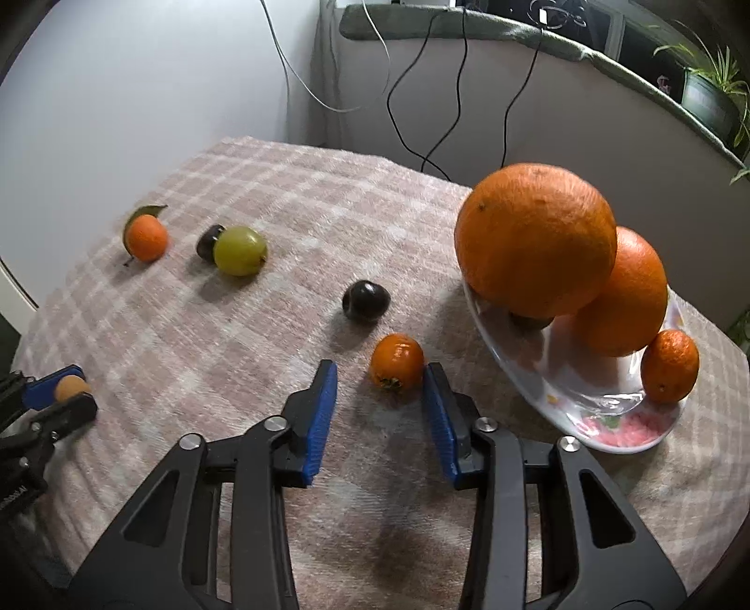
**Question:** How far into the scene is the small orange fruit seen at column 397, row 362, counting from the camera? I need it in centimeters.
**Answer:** 11.4 centimeters

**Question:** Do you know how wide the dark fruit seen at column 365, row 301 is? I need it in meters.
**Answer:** 0.023 meters

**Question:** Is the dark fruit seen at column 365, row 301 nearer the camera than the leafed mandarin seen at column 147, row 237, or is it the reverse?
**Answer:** the dark fruit

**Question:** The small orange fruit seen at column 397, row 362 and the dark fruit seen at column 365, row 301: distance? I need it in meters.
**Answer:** 0.038 meters

